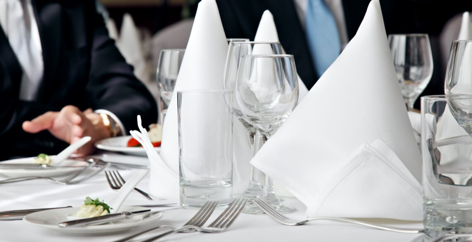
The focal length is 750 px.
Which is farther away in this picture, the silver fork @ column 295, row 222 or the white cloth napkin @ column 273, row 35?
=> white cloth napkin
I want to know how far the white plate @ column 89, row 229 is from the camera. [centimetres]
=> 84.5
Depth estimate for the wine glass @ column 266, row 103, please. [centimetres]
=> 95.4
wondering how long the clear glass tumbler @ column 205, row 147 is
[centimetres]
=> 14.3
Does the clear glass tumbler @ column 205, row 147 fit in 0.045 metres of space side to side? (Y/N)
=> N.
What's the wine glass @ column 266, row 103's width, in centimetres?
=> 7.6
